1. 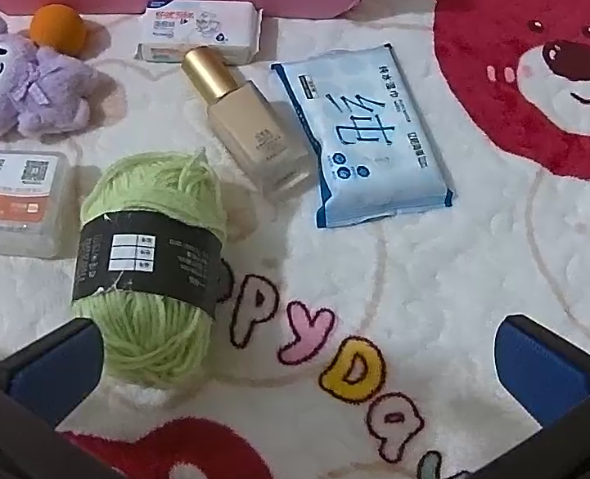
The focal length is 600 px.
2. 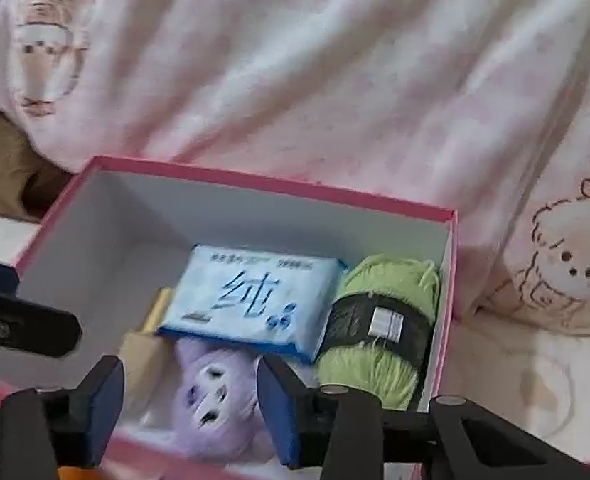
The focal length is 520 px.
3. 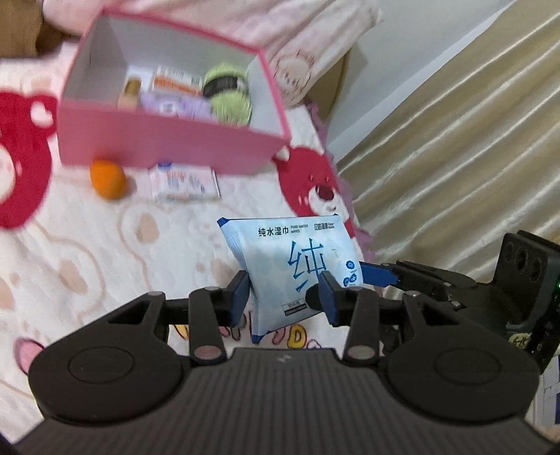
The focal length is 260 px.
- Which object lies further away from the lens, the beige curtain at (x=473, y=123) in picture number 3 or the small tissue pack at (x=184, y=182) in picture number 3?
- The beige curtain.
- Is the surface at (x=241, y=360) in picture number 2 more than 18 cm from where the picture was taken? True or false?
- True.
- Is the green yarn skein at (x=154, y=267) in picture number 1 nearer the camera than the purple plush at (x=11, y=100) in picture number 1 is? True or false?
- True.
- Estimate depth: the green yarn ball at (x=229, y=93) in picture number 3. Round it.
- 35 cm.
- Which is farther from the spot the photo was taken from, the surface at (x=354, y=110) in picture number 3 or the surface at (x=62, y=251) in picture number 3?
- The surface at (x=354, y=110) in picture number 3.
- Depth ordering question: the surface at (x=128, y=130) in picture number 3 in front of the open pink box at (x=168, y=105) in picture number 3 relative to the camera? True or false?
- True.
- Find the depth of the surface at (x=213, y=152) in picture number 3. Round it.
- 31 cm.
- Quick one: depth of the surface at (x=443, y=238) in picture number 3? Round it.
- 68 cm.
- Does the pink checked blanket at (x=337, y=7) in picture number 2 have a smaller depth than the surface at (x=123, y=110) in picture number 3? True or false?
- False.
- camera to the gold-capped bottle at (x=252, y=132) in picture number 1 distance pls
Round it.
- 36 cm.
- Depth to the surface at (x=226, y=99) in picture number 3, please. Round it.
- 35 cm.
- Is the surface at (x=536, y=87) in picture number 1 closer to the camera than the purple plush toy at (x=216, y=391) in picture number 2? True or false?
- False.
